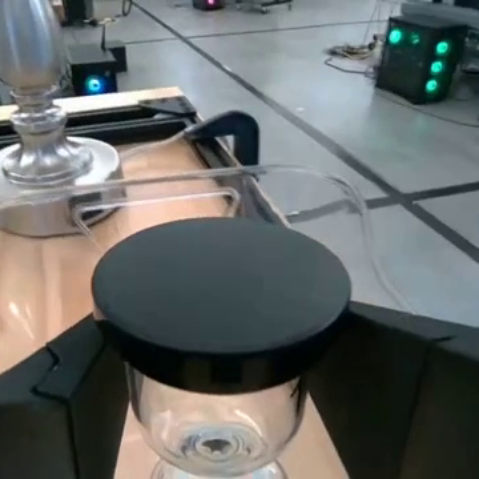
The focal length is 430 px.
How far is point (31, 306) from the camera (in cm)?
28.5
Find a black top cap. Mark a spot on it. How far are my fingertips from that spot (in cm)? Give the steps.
Where the fingertips would meet: at (217, 312), depth ≈ 10.9 cm
Black top cap: at (221, 290), depth ≈ 8.1 cm
Ahead = object depth − fingertip depth = 8.1 − 10.9 = -2.8 cm
Right of the fingertips ≈ -0.2 cm
Down from the fingertips ≈ -0.9 cm
Total distance = √(ahead² + right² + down²) = √((-2.8)² + (-0.2)² + (-0.9)²) = 2.9 cm
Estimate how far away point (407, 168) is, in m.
2.18
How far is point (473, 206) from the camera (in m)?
1.87
